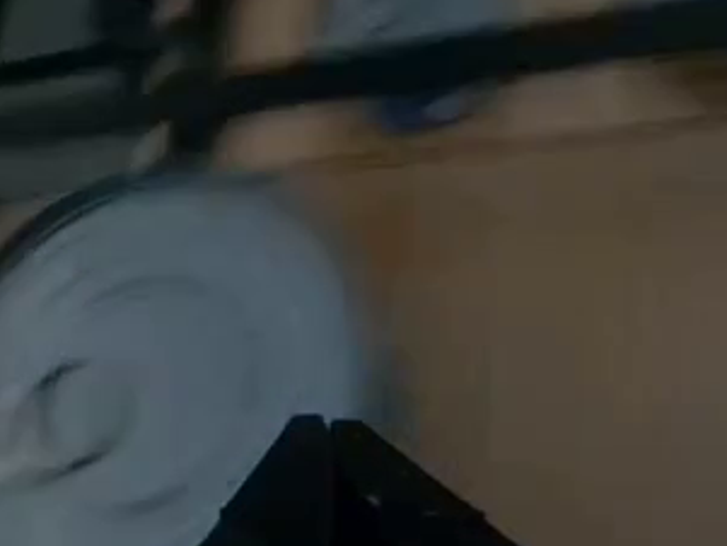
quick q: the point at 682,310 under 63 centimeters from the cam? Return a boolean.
true

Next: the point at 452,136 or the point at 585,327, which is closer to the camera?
the point at 585,327

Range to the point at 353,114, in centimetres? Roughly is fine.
about 35 centimeters

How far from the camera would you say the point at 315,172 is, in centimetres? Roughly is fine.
about 34 centimeters

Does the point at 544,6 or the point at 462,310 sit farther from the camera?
the point at 544,6

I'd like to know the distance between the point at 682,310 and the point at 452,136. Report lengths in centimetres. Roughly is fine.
about 11 centimeters

